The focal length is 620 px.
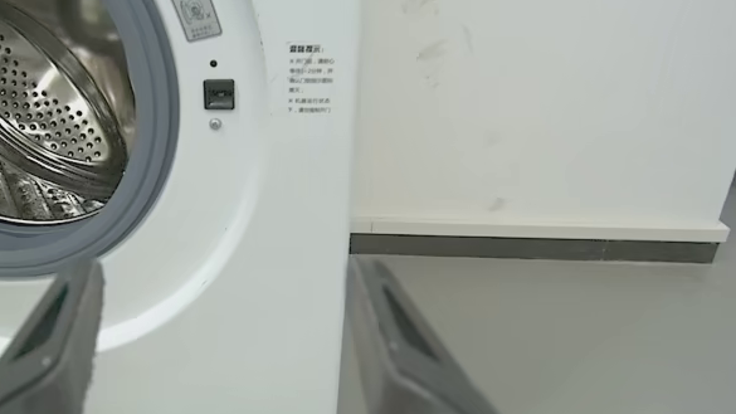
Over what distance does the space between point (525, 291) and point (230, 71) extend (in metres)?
0.800

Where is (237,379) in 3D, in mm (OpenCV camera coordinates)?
(-115, 154, 541)

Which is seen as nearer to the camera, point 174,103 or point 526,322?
point 174,103

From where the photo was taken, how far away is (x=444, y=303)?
1059 millimetres

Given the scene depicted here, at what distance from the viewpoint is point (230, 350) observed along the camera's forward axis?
52.5 centimetres

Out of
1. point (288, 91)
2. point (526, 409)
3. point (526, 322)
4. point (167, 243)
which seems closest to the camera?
point (288, 91)

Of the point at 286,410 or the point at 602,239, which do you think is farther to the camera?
the point at 602,239

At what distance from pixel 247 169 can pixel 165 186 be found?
0.228ft

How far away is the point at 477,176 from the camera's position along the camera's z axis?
44.17 inches

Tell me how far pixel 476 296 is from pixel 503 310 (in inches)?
1.94

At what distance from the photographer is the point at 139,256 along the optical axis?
19.60 inches

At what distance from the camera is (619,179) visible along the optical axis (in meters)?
1.144

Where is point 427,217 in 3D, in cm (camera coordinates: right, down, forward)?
(9.6, 1.7, 114.8)

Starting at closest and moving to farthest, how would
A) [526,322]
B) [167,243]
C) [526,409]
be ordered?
[167,243]
[526,409]
[526,322]

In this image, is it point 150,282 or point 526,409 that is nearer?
point 150,282

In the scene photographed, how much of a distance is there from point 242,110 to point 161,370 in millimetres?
252

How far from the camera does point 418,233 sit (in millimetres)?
1156

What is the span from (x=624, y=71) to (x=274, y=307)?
76.9 centimetres

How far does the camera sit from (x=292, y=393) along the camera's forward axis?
0.552 m

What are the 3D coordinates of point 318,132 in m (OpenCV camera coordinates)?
(-0.035, -0.052, 0.440)

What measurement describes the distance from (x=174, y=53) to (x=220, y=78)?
38 millimetres

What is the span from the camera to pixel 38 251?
0.490 meters

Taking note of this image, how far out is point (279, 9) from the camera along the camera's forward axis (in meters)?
0.402
